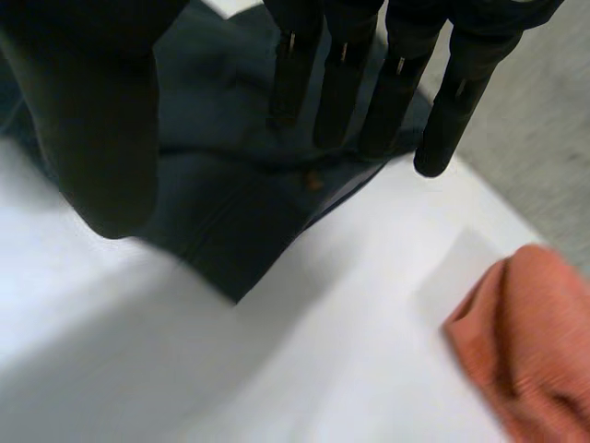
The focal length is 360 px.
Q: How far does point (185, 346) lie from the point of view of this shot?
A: approximately 17.6 cm
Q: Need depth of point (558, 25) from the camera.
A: approximately 45.9 cm
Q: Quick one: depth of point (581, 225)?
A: approximately 52.1 cm
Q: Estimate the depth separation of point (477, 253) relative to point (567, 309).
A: approximately 11.6 cm
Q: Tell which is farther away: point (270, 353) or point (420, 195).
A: point (420, 195)
